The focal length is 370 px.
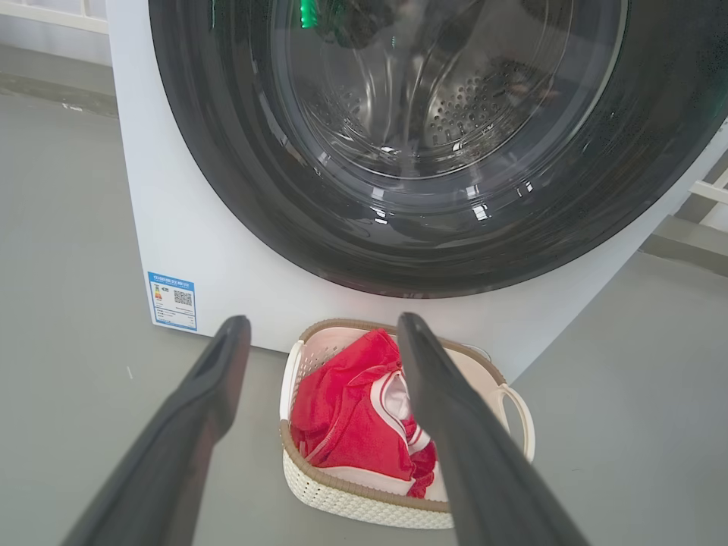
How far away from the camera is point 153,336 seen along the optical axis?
552 mm

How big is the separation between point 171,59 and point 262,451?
1.544 ft

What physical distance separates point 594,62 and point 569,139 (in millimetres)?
71

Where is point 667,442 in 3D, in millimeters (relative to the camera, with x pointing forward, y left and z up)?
(779, -626, -350)

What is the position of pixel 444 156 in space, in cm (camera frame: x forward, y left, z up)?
(44.9, -9.4, 13.6)

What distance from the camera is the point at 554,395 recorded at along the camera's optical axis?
76.7 cm

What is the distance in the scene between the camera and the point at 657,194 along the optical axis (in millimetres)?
378

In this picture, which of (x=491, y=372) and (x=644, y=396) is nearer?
(x=491, y=372)

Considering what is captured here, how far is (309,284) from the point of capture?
512mm

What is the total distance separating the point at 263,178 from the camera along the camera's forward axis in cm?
40.2

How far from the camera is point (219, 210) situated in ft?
1.44

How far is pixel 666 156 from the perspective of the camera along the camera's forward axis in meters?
0.37

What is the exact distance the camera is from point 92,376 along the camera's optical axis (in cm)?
47.3

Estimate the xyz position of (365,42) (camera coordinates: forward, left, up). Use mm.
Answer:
(371, -2, 228)

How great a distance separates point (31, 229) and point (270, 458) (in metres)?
0.61

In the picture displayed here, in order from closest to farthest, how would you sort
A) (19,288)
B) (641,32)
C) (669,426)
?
1. (641,32)
2. (19,288)
3. (669,426)

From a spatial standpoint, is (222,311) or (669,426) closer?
(222,311)

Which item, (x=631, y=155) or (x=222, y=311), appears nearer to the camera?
(x=631, y=155)

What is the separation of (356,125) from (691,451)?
0.95 m

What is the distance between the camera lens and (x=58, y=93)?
0.92 metres

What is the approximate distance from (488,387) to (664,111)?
37.5 centimetres

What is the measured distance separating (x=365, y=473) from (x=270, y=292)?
0.886 feet

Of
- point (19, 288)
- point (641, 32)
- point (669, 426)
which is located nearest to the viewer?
point (641, 32)
